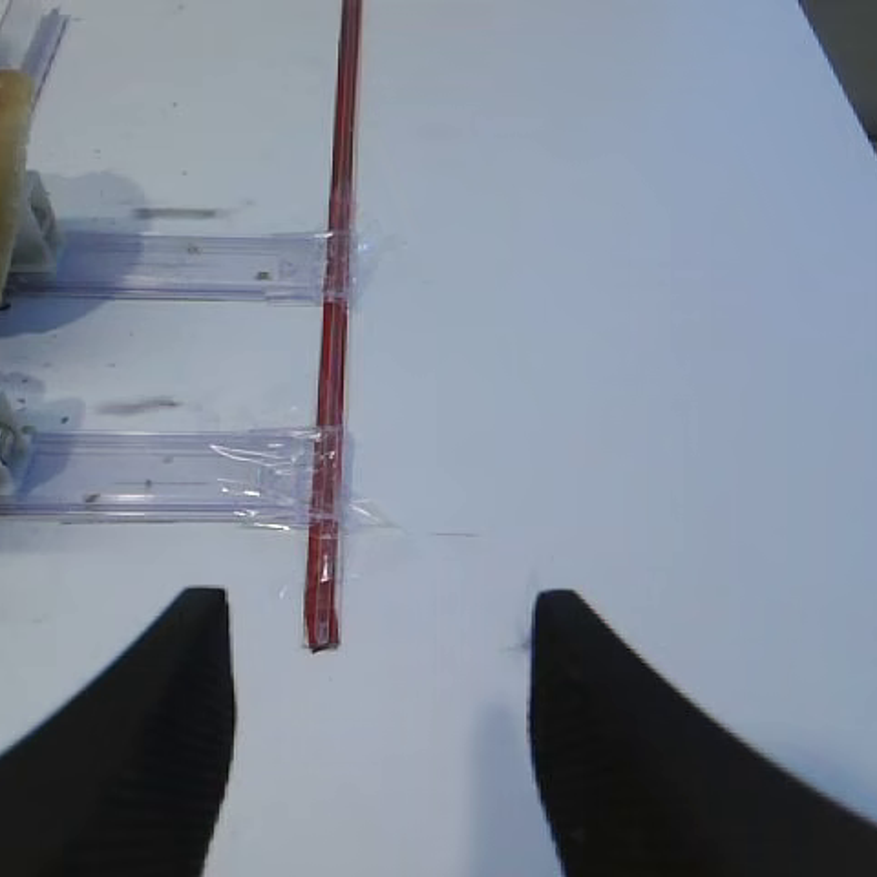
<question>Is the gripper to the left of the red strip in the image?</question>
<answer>No</answer>
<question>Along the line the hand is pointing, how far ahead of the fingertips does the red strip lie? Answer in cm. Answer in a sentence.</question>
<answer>To be level with the red strip, the gripper must still advance 16.9 cm.</answer>
